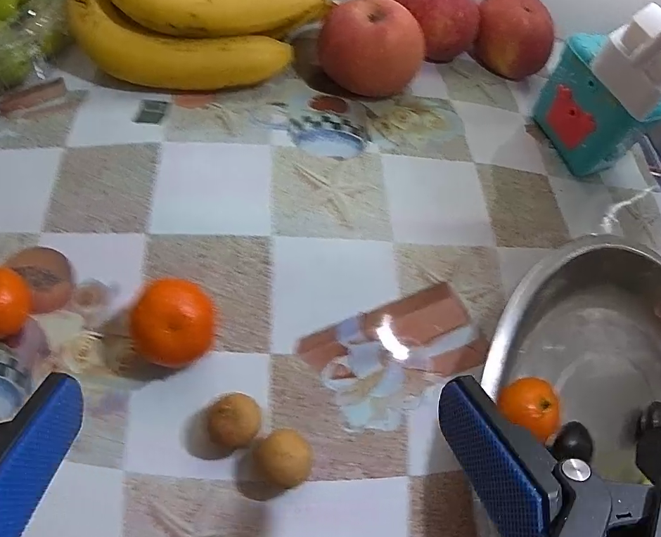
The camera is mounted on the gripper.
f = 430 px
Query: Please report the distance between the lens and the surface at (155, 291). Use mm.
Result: 172 mm.
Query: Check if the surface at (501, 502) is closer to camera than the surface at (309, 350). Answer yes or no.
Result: Yes.
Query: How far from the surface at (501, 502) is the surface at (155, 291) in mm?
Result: 152 mm.
